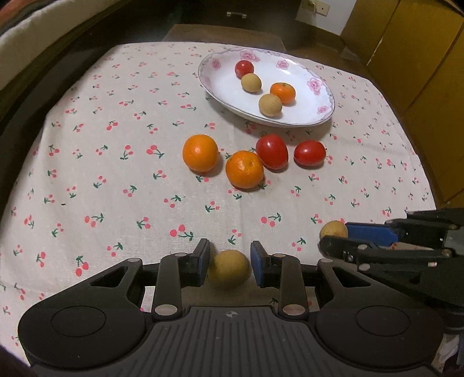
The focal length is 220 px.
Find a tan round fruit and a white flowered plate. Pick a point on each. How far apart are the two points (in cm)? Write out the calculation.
Tan round fruit: pixel (269, 103), depth ≈ 23.5 cm
White flowered plate: pixel (313, 106), depth ≈ 27.1 cm
Gap across the image ≈ 7.2 cm
Depth gap = 27.1 - 23.5 = 3.6 cm
Distance = √(gap across the image² + depth gap²) = √(7.2² + 3.6²) = 8.0 cm
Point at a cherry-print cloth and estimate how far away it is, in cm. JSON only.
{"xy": [105, 190], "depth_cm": 18.0}
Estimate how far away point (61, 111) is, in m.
0.206
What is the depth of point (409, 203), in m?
0.236
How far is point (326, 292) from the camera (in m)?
0.074
